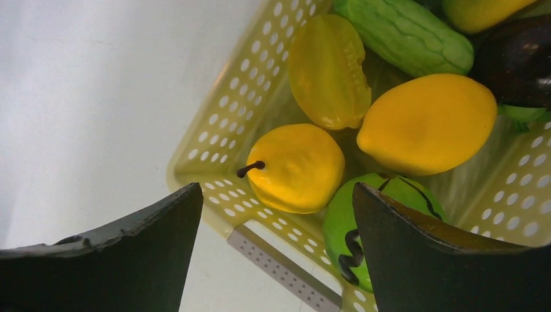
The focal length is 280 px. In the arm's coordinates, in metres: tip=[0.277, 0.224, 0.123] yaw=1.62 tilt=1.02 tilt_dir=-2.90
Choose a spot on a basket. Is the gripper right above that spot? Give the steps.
Basket: at (492, 193)
Going straight down, the gripper lands at: (291, 188)
Offset right in the image ≈ 0.135 m
Offset up in the image ≈ -0.004 m
Image right, in the arm's axes = (cos(yaw), sin(yaw)) = (cos(1.62), sin(1.62)) = (-0.049, 0.999)
Image up, in the arm's axes = (-sin(yaw), cos(yaw)) = (-0.999, -0.049)
Move = offset right * image right + offset up * image up = 0.135 * (-0.049, 0.999) + (-0.004) * (-0.999, -0.049) = (-0.003, 0.135) m
New position = tip + move = (0.277, 0.224) + (-0.003, 0.135) = (0.274, 0.359) m
Distance to move = sqrt((-0.003)^2 + 0.135^2) = 0.135 m
Lined up (within 0.02 m)? 0.135 >= 0.02, so no
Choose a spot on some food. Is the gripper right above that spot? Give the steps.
Food: at (329, 89)
Going straight down, the gripper lands at: (291, 188)
Offset right in the image ≈ 0.023 m
Offset up in the image ≈ 0.072 m
Image right, in the arm's axes = (cos(yaw), sin(yaw)) = (cos(1.62), sin(1.62)) = (-0.049, 0.999)
Image up, in the arm's axes = (-sin(yaw), cos(yaw)) = (-0.999, -0.049)
Move = offset right * image right + offset up * image up = 0.023 * (-0.049, 0.999) + 0.072 * (-0.999, -0.049) = (-0.073, 0.019) m
New position = tip + move = (0.277, 0.224) + (-0.073, 0.019) = (0.204, 0.243) m
Distance to move = sqrt((-0.073)^2 + 0.019^2) = 0.075 m
Lined up (within 0.02 m)? 0.075 >= 0.02, so no
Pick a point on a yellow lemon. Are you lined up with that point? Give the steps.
Yellow lemon: at (429, 120)
Going straight down, the gripper lands at: (291, 188)
Offset right in the image ≈ 0.085 m
Offset up in the image ≈ 0.043 m
Image right, in the arm's axes = (cos(yaw), sin(yaw)) = (cos(1.62), sin(1.62)) = (-0.049, 0.999)
Image up, in the arm's axes = (-sin(yaw), cos(yaw)) = (-0.999, -0.049)
Move = offset right * image right + offset up * image up = 0.085 * (-0.049, 0.999) + 0.043 * (-0.999, -0.049) = (-0.047, 0.083) m
New position = tip + move = (0.277, 0.224) + (-0.047, 0.083) = (0.230, 0.307) m
Distance to move = sqrt((-0.047)^2 + 0.083^2) = 0.095 m
Lined up (within 0.02 m)? 0.095 >= 0.02, so no
